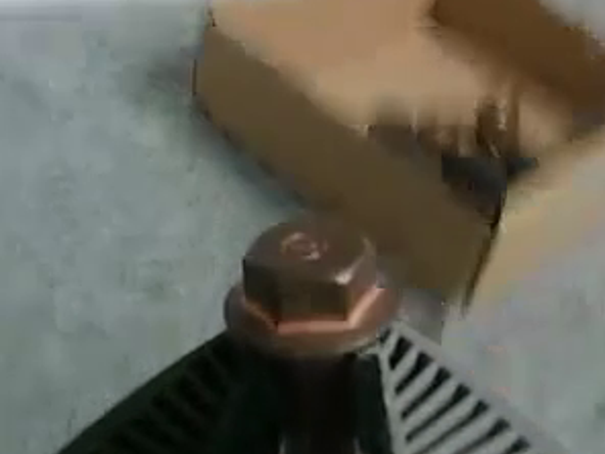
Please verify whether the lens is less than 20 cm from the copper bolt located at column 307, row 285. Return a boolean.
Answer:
True
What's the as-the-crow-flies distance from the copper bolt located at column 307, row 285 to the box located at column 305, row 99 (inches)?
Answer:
Roughly 10.2 in.
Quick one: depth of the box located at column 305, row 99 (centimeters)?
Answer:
Roughly 36.9 cm.
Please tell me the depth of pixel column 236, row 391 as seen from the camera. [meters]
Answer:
Roughly 0.113 m.
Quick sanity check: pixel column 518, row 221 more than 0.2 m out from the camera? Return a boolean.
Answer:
True
